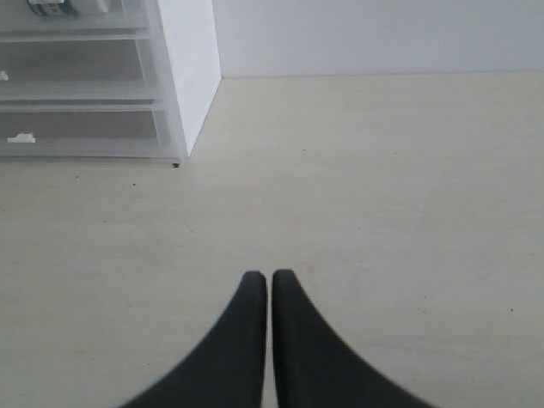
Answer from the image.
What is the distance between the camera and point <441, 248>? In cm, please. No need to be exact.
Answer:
Maybe 36cm.
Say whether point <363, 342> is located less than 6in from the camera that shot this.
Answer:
Nope.
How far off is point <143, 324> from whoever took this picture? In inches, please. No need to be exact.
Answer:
Maybe 13in.
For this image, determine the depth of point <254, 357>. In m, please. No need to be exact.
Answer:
0.08m from the camera.
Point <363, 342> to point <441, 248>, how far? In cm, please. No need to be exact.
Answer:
It's about 12cm.
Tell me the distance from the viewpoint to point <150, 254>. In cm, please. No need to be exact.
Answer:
It's 37cm away.
